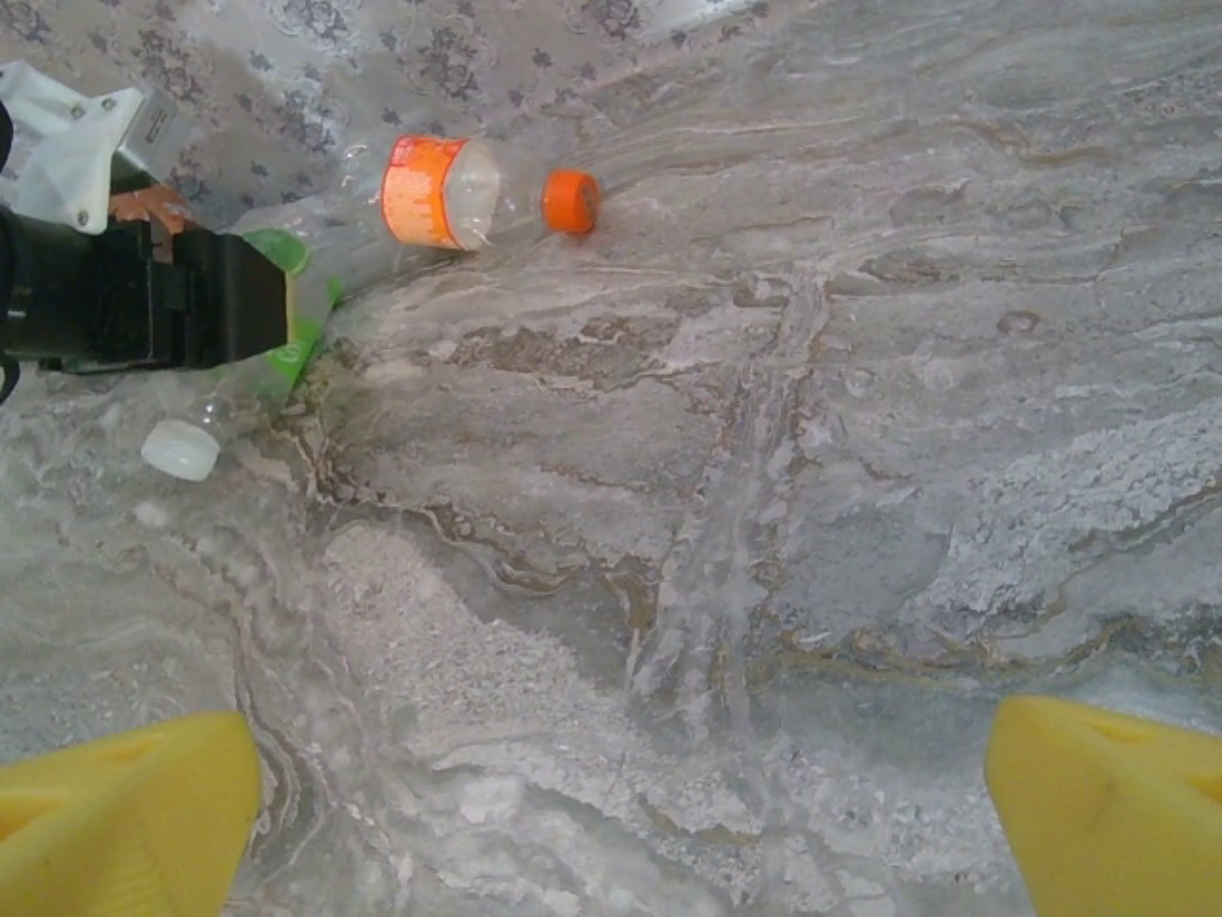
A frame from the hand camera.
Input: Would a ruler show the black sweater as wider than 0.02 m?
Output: I can't tell, because I don't see any black sweater.
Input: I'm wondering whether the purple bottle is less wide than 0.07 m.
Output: No purple bottle in view, so I can't say.
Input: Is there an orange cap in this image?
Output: yes
